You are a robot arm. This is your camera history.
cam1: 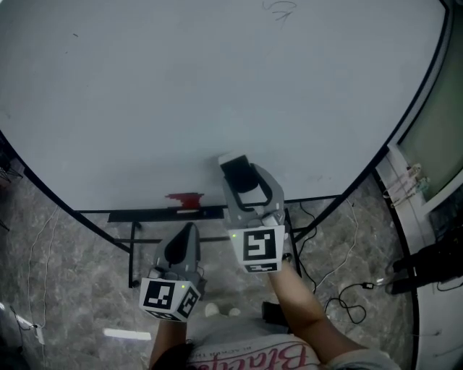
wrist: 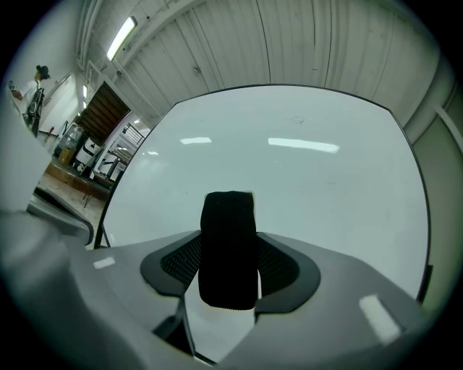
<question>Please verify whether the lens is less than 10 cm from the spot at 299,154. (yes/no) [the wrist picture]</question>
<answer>No.</answer>
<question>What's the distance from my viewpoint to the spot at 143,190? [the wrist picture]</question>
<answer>30.1 cm.</answer>
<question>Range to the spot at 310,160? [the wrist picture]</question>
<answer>17.7 cm.</answer>
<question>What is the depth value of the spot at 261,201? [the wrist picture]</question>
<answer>17.8 cm.</answer>
